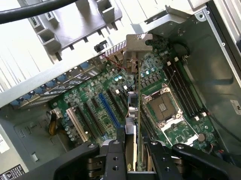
Prompt: From where the camera stands, is the gpu located at column 134, row 112 or the CPU socket located at column 163, row 110 closer?
Response: The gpu

Prompt: What's the distance from my viewpoint to the spot at column 109, row 166?
Response: 7.7 cm

Prompt: distance camera the spot at column 92, row 152
Response: 9.6 cm

Prompt: Q: distance between the gpu located at column 134, row 112 and the CPU socket located at column 163, row 110?
Response: 22.1 cm

Prompt: What is the range offset of the spot at column 204, row 135 behind the spot at column 23, row 172?
Response: 15.5 cm

Prompt: Could you estimate how far the spot at column 30, row 112 is from the camera?
Response: 27.5 cm

